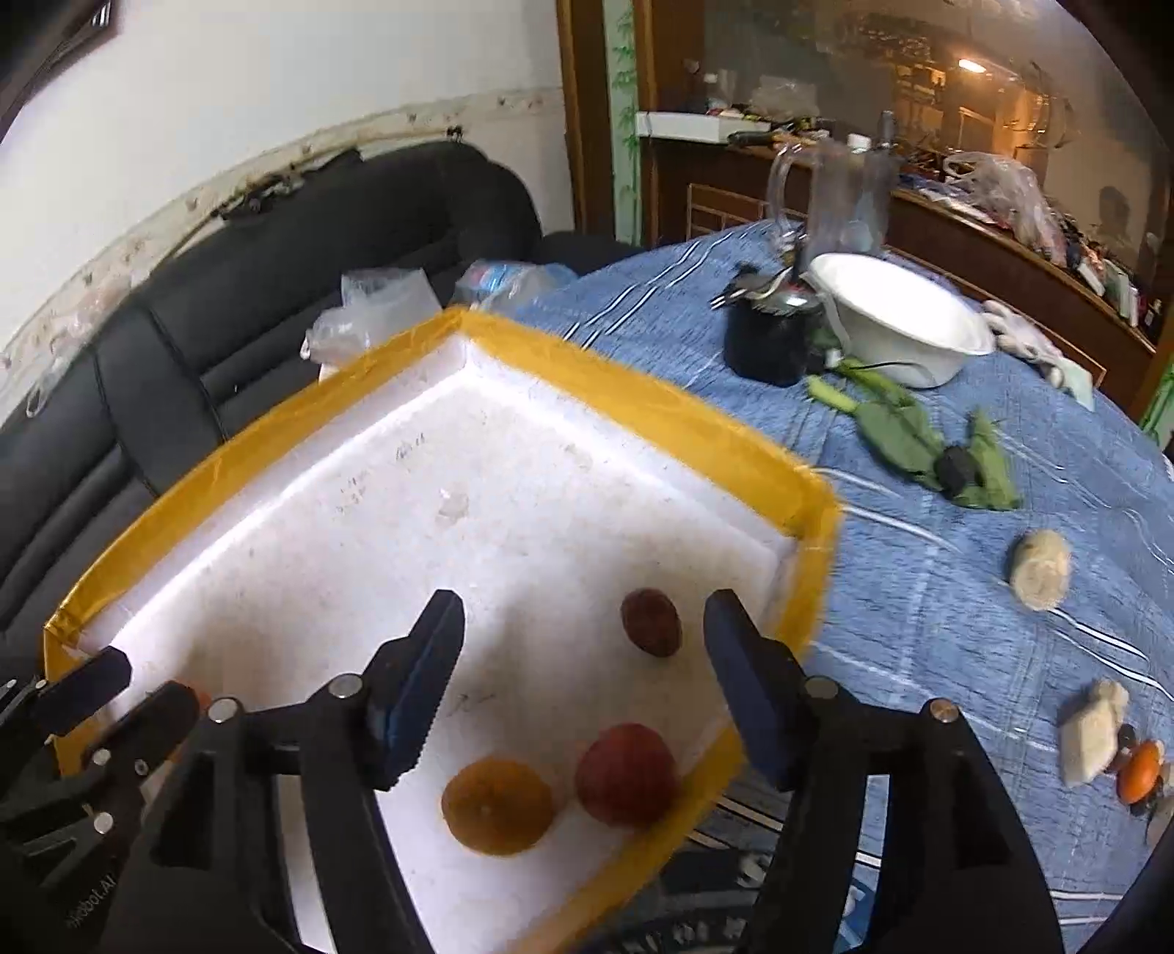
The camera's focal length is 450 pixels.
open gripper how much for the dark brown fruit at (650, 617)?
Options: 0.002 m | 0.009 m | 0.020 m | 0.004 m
0.020 m

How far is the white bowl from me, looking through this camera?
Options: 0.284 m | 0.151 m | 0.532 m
0.284 m

